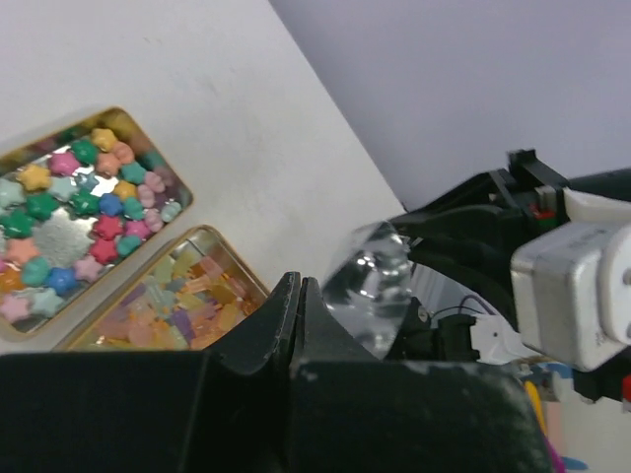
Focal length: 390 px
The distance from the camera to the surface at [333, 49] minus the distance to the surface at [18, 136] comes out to thirty-four centimetres.
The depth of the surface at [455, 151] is seventy-two centimetres.
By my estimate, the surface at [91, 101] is thirty-nine centimetres from the camera.
